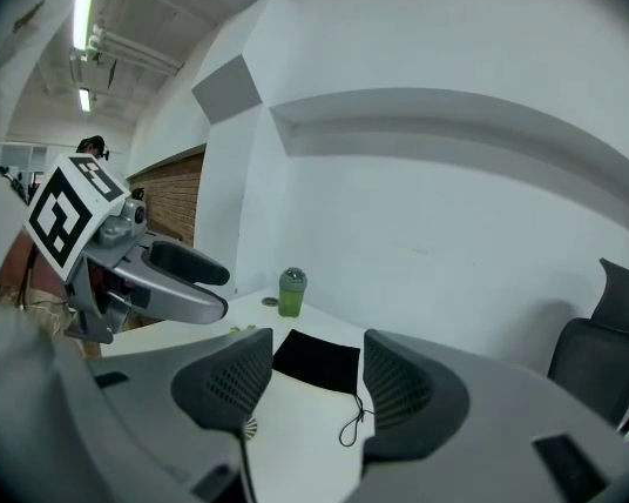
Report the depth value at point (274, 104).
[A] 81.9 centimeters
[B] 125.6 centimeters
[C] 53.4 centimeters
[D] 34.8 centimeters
C
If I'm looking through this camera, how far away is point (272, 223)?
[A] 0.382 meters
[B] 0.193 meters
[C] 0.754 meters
C
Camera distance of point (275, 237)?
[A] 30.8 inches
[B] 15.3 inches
A
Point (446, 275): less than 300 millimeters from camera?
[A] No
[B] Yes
A
